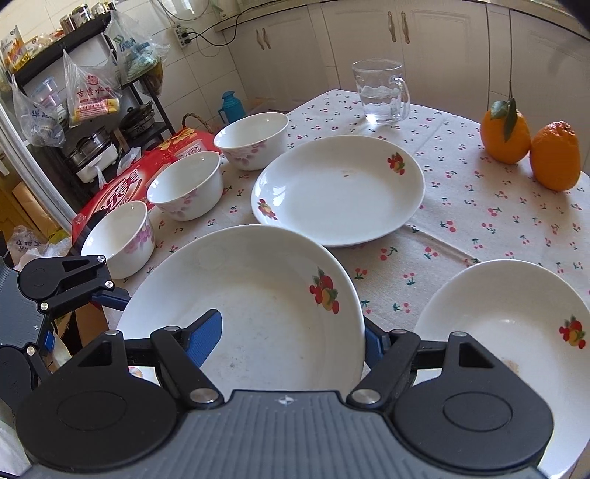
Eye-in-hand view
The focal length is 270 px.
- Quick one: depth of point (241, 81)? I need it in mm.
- Approximately 1679 millimeters.
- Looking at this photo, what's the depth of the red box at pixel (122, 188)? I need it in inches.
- Its depth is about 22.5 inches.
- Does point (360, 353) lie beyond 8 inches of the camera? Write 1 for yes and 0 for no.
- 0
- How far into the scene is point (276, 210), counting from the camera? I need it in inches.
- It's about 11.7 inches away.
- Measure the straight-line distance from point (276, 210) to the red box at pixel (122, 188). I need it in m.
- 0.488 meters
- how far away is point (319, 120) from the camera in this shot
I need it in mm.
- Close to 441 millimeters.
